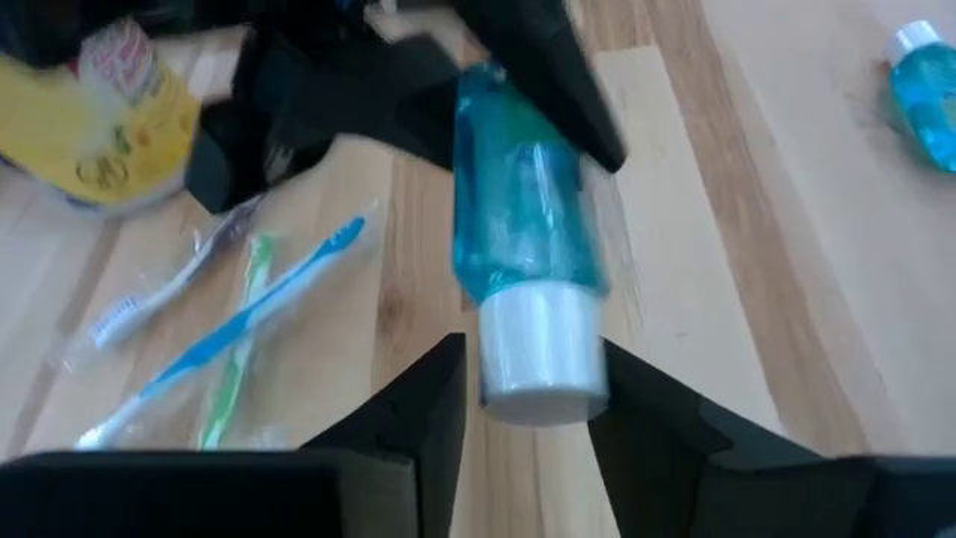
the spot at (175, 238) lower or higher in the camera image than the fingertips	higher
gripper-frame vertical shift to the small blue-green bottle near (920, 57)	up by 7.2 centimeters
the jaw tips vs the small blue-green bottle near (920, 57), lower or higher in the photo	lower
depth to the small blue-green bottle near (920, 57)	25.4 centimeters
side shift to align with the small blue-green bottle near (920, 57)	right by 22.3 centimeters
